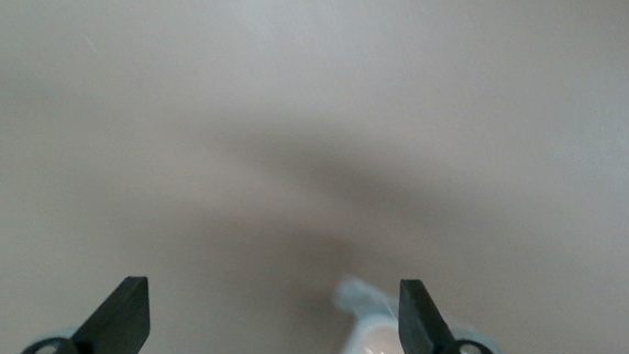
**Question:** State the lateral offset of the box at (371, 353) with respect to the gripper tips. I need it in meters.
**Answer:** Right 0.066 m.

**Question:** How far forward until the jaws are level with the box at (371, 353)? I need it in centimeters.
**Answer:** Roughly 17.1 cm.

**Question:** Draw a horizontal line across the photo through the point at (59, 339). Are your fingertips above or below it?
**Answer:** Above.

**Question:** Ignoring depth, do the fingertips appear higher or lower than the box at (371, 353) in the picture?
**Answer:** Higher.

